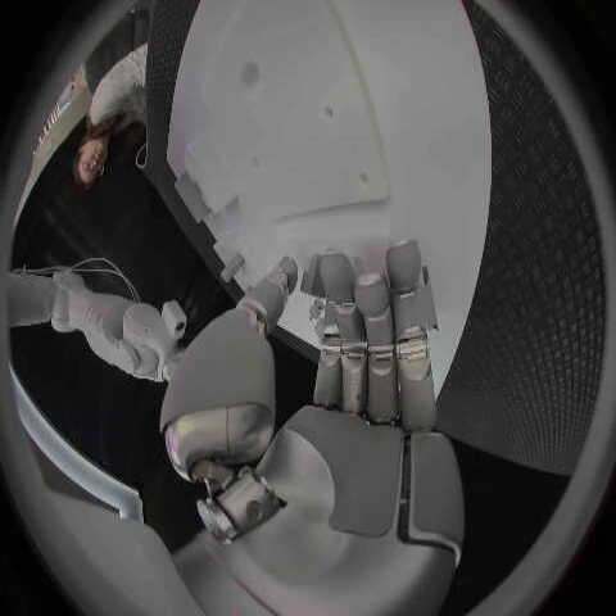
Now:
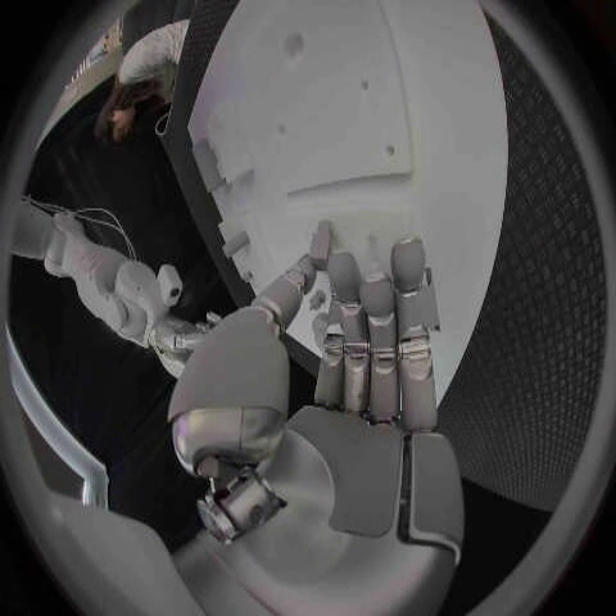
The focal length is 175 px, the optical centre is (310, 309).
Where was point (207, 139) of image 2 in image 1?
[187, 172]
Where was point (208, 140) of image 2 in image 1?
[188, 174]
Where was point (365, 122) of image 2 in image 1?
[335, 151]
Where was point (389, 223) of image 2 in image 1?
[372, 244]
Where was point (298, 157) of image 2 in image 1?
[277, 187]
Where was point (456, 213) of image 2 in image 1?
[438, 228]
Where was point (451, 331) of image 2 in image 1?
[443, 329]
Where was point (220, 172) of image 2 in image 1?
[205, 203]
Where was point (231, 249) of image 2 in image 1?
[231, 271]
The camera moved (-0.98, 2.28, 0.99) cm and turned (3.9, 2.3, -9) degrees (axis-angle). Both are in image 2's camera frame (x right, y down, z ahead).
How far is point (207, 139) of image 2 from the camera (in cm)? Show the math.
In image 1: (187, 172)
Lens distortion: too large to triangulate
Estimated depth ≈ 16.4 cm
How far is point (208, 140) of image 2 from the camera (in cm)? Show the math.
In image 1: (188, 174)
Lens distortion: too large to triangulate
Estimated depth ≈ 16.4 cm
